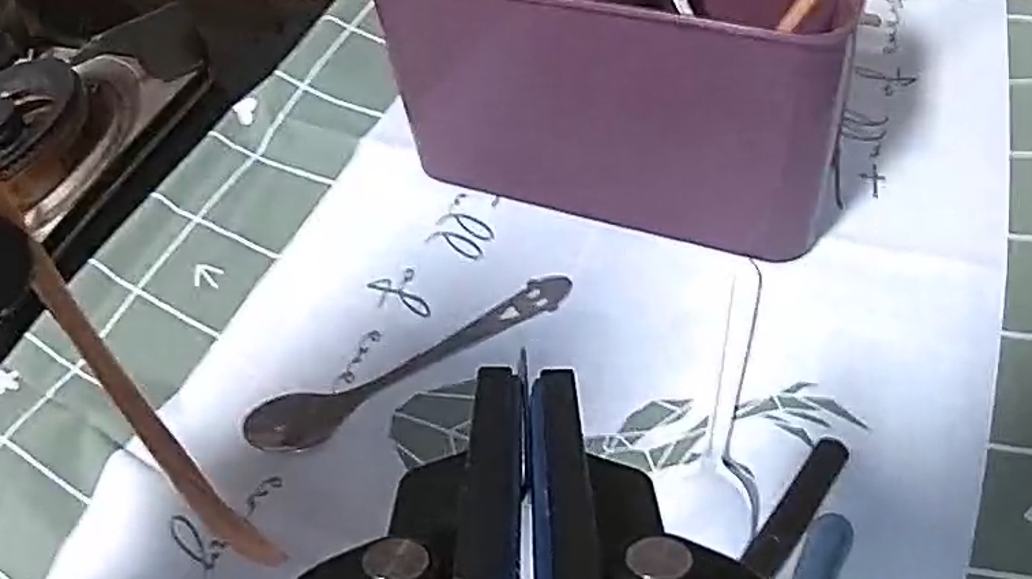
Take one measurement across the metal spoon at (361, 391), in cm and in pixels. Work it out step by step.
Actual size ≈ 13.7 cm
Edge pixels: (248, 443), (566, 298)
Size in the image = sqrt((566 - 248)^2 + (443 - 298)^2) = 349 px
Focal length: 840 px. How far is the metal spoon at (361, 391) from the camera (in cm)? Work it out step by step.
Depth = focal length * actual size / size in the image = 840 * 13.7 / 349 = 33.0 cm
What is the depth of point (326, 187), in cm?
39.3
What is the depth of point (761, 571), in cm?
23.5
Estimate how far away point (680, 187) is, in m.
0.320
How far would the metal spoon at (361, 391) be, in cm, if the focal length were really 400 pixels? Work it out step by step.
Depth = focal length * actual size / size in the image = 400 * 13.7 / 349 = 15.7 cm
